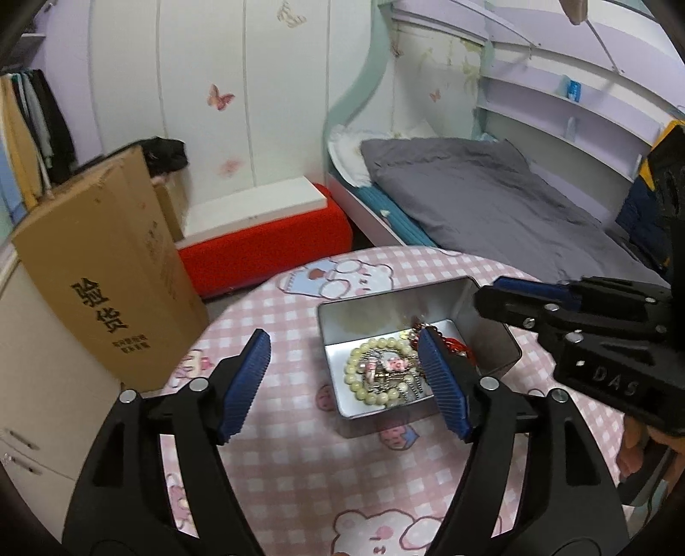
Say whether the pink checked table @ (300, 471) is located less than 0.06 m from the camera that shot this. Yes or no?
no

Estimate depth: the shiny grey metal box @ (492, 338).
around 0.194 m

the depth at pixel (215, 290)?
around 1.073 m

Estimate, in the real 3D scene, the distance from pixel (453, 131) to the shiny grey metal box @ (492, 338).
around 1.739 m

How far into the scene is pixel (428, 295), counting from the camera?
around 0.225 m

